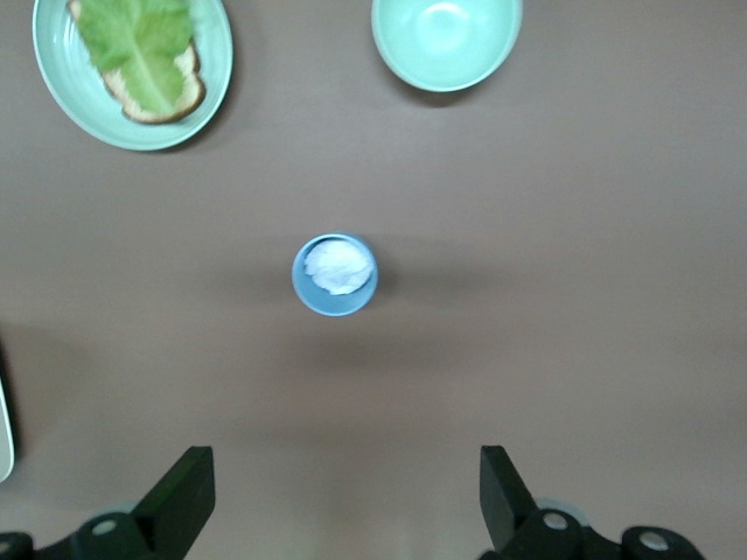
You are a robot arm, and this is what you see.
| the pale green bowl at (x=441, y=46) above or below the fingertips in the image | above |
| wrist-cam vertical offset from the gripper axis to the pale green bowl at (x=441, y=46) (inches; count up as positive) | 11.1 |
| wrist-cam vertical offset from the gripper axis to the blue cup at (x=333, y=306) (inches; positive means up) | 0.4 |
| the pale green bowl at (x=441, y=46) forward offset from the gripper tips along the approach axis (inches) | 12.8 |
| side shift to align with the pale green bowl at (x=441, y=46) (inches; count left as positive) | -3.0 |
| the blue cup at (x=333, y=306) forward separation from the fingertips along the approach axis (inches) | 12.8 |
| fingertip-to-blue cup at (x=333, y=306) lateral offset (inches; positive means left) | 1.5 |
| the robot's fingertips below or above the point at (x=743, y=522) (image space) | above |
